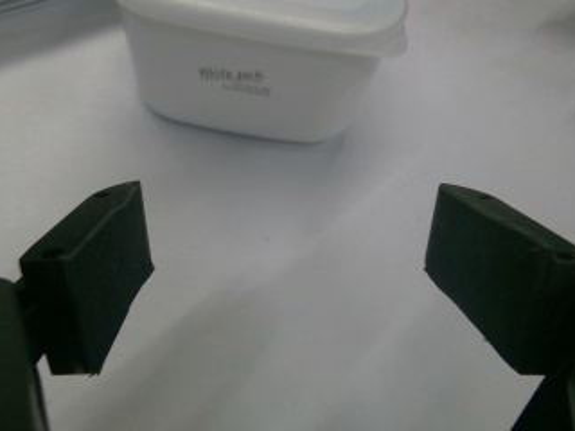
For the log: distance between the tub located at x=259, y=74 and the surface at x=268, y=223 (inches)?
approximately 2.3 inches
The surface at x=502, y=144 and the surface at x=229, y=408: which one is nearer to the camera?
the surface at x=229, y=408
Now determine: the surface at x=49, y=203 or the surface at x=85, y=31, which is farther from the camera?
the surface at x=85, y=31
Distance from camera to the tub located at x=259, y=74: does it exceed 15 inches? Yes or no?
no
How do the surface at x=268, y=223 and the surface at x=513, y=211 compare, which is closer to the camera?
the surface at x=513, y=211
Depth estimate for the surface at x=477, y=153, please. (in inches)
approximately 8.1 inches
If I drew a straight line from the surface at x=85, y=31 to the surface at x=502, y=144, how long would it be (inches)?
approximately 9.3 inches
